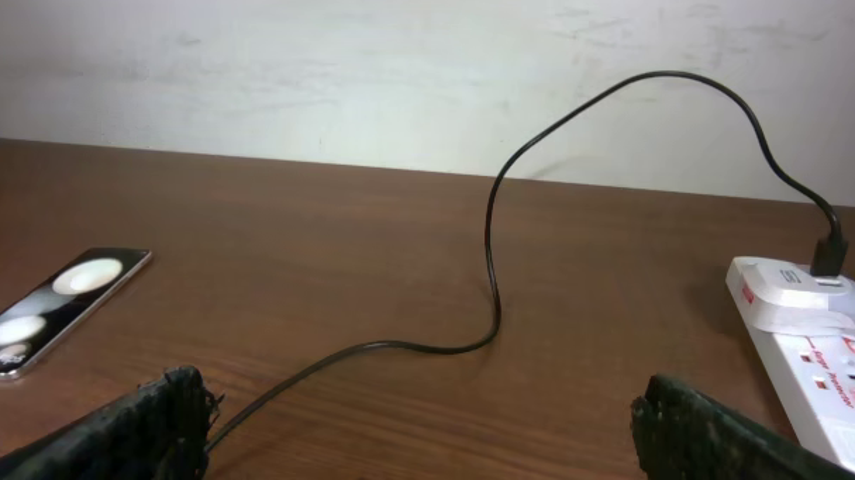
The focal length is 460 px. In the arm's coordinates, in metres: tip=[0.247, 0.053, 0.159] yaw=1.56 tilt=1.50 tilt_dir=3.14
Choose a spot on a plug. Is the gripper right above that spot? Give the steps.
Plug: pixel (828, 248)
Spot straight below the gripper: below the image
Offset right in the image ≈ 0.263 m
Offset up in the image ≈ 0.194 m
Image right, in the arm's axes = (cos(yaw), sin(yaw)) = (cos(1.56), sin(1.56)) = (0.011, 1.000)
Image up, in the arm's axes = (-sin(yaw), cos(yaw)) = (-1.000, 0.011)
Move = offset right × image right + offset up × image up = 0.263 × (0.011, 1.000) + 0.194 × (-1.000, 0.011) = (-0.191, 0.265) m
Goal = tip + move = (0.247, 0.053) + (-0.191, 0.265) = (0.056, 0.318) m
Distance to move = √((-0.191)² + 0.265²) = 0.327 m
Lined up (within 0.02 m)? 0.327 ≥ 0.02, so no
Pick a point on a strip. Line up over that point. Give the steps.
Strip: pixel (837, 389)
Spot straight below the gripper: below the image
Offset right in the image ≈ 0.236 m
Offset up in the image ≈ 0.125 m
Image right, in the arm's axes = (cos(yaw), sin(yaw)) = (cos(1.56), sin(1.56)) = (0.011, 1.000)
Image up, in the arm's axes = (-sin(yaw), cos(yaw)) = (-1.000, 0.011)
Move = offset right × image right + offset up × image up = 0.236 × (0.011, 1.000) + 0.125 × (-1.000, 0.011) = (-0.122, 0.237) m
Goal = tip + move = (0.247, 0.053) + (-0.122, 0.237) = (0.125, 0.290) m
Distance to move = √((-0.122)² + 0.237²) = 0.267 m
Lined up before the move (within 0.02 m)? 0.267 ≥ 0.02, so no
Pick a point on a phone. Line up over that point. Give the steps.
Phone: pixel (58, 311)
Spot straight below the gripper: below the image
Offset right in the image ≈ -0.320 m
Offset up in the image ≈ 0.231 m
Image right, in the arm's axes = (cos(yaw), sin(yaw)) = (cos(1.56), sin(1.56)) = (0.011, 1.000)
Image up, in the arm's axes = (-sin(yaw), cos(yaw)) = (-1.000, 0.011)
Move = offset right × image right + offset up × image up = -0.320 × (0.011, 1.000) + 0.231 × (-1.000, 0.011) = (-0.235, -0.317) m
Goal = tip + move = (0.247, 0.053) + (-0.235, -0.317) = (0.012, -0.264) m
Distance to move = √((-0.235)² + (-0.317)²) = 0.395 m
Lined up before the move (within 0.02 m)? 0.395 ≥ 0.02, so no
